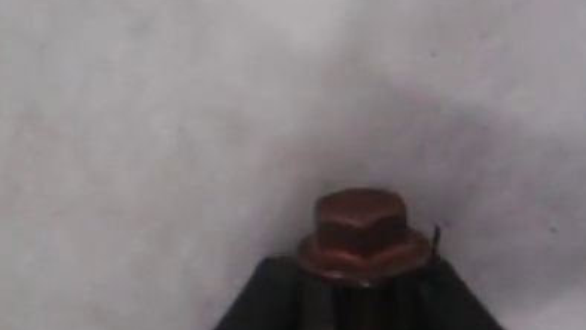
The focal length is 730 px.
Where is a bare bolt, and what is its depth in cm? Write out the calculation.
Pixel: (360, 241)
Edge pixels: (299, 259), (406, 219)
Size in pixels = √((406 - 299)² + (259 - 219)²) = 114 px
Physical size ≈ 1.8 cm
Distance = focal length × physical size / size in pixels = 730 × 1.8 / 114 = 11.5 cm
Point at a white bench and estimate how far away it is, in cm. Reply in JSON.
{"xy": [94, 2], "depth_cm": 11.9}
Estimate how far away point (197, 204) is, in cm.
12.4
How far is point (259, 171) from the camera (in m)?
0.124
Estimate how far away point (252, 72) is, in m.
0.123
